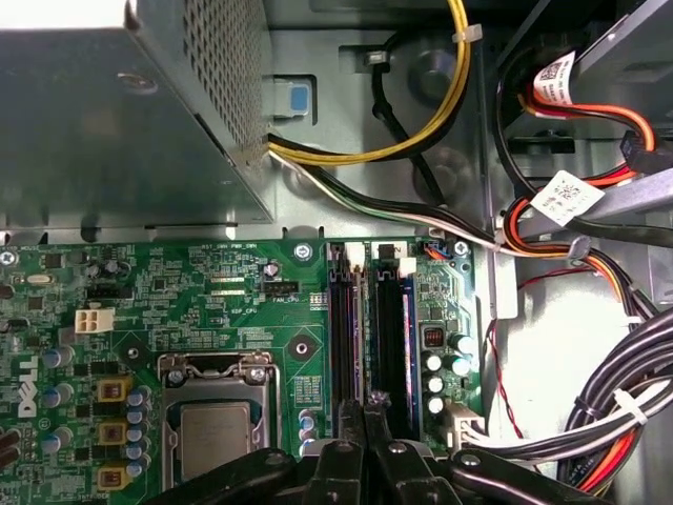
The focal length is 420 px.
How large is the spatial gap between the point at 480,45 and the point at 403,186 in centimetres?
8.2

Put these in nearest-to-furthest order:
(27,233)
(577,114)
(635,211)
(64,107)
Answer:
(64,107), (635,211), (577,114), (27,233)

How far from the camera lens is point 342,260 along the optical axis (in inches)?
7.41

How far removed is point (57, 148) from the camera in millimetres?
92

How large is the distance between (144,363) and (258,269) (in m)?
0.065

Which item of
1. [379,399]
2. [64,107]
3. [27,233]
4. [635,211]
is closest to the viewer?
[64,107]

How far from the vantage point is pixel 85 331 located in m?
0.175

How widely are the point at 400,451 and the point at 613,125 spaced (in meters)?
0.178

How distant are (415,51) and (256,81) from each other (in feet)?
0.330

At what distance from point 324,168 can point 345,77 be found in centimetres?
5.2

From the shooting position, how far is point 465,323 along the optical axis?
7.48 inches

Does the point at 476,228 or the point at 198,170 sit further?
the point at 476,228

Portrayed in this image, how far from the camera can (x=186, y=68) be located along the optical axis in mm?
72

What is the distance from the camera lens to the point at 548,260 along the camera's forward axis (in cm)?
20.7

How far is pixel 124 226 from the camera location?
0.196 meters

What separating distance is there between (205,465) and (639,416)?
0.541ft

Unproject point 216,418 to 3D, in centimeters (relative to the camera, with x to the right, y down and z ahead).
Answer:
(-5.1, 6.9, 17.9)

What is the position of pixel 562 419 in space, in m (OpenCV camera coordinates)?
(0.112, 0.079, 0.204)

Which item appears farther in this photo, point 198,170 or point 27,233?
point 27,233

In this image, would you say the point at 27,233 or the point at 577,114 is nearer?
the point at 577,114

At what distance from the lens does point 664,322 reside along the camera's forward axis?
0.452ft

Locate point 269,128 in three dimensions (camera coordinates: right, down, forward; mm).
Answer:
(-30, -59, 189)

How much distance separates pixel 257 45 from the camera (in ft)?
0.517
